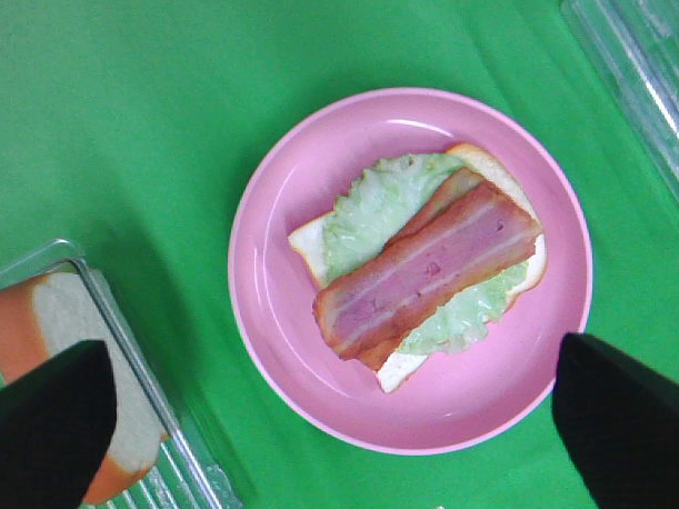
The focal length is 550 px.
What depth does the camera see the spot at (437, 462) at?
roughly 13.8 inches
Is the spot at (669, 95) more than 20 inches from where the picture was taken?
no
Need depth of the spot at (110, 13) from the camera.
roughly 13.3 inches
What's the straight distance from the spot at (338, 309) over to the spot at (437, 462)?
roughly 4.9 inches
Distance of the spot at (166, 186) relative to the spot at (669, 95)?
roughly 12.7 inches
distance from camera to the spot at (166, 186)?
roughly 13.4 inches
